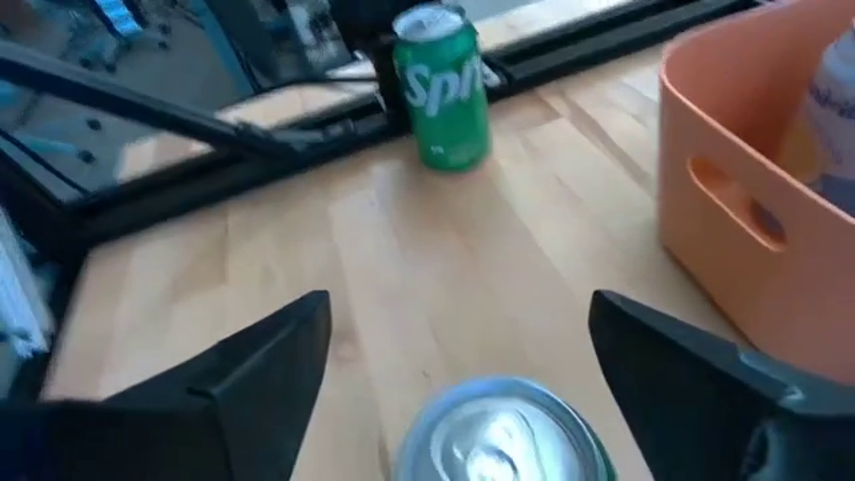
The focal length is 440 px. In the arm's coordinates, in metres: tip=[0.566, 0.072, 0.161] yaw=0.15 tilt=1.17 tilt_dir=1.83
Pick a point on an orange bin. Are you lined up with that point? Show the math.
Orange bin: at (776, 279)
Spot straight below the gripper: (489, 384)
Gap right in the image ≈ 0.127 m
Gap up in the image ≈ 0.061 m
Image right, in the arm's axes = (cos(yaw), sin(yaw)) = (cos(0.15), sin(0.15)) = (0.989, 0.149)
Image up, in the arm's axes = (-sin(yaw), cos(yaw)) = (-0.149, 0.989)
Move = gap right × image right + gap up × image up = 0.127 × (0.989, 0.149) + 0.061 × (-0.149, 0.989) = (0.117, 0.079) m
New position = tip + move = (0.566, 0.072) + (0.117, 0.079) = (0.683, 0.151) m
Distance to move = √(0.117² + 0.079²) = 0.141 m
Lined up (within 0.02 m)? 0.141 ≥ 0.02, so no
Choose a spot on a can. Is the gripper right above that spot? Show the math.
Can: at (437, 55)
Spot straight below the gripper: (489, 384)
Gap right in the image ≈ -0.010 m
Gap up in the image ≈ 0.245 m
Image right, in the arm's axes = (cos(yaw), sin(yaw)) = (cos(0.15), sin(0.15)) = (0.989, 0.149)
Image up, in the arm's axes = (-sin(yaw), cos(yaw)) = (-0.149, 0.989)
Move = gap right × image right + gap up × image up = -0.010 × (0.989, 0.149) + 0.245 × (-0.149, 0.989) = (-0.046, 0.241) m
New position = tip + move = (0.566, 0.072) + (-0.046, 0.241) = (0.520, 0.313) m
Distance to move = √((-0.046)² + 0.241²) = 0.245 m
Lined up (within 0.02 m)? 0.245 ≥ 0.02, so no
